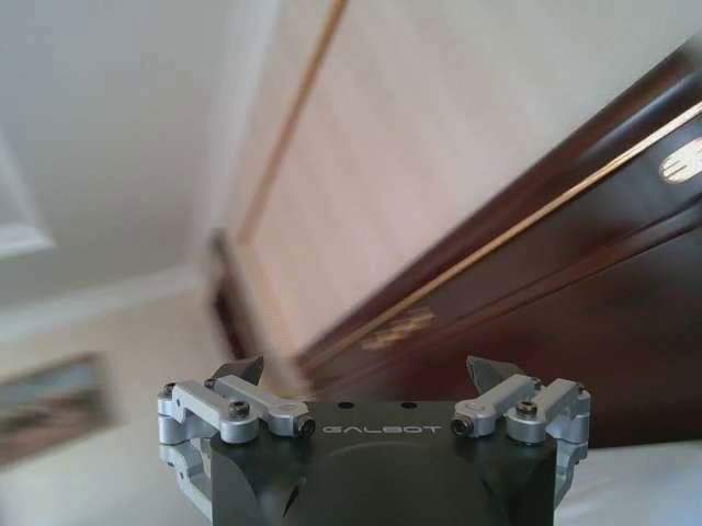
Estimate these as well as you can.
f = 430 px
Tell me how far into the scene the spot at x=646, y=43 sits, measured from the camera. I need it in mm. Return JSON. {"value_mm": 633}
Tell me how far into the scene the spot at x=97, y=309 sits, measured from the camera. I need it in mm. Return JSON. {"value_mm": 3363}
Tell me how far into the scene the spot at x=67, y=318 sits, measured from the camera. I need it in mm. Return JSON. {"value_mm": 3252}
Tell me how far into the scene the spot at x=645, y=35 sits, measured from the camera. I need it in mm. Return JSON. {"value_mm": 632}
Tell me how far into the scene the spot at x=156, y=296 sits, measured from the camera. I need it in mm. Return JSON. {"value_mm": 3656}
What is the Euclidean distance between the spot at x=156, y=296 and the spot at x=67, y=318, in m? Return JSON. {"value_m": 0.663}
